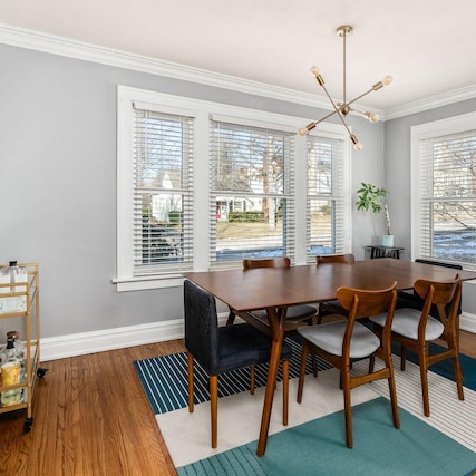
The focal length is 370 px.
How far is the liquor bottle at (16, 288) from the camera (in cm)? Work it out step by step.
Edges: (15, 260), (14, 311)
True span ≈ 29.8 cm
Apparent span = √((15 - 14)² + (311 - 260)²) = 51 px
Depth = focal length · true span / apparent span = 370 · 29.8 / 51 = 216.2 cm
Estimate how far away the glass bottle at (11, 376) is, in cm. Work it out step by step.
Edges: (10, 337), (10, 406)
True span ≈ 39.7 cm
Apparent span = 406 - 337 = 69 px
Depth = focal length · true span / apparent span = 370 · 39.7 / 69 = 212.9 cm
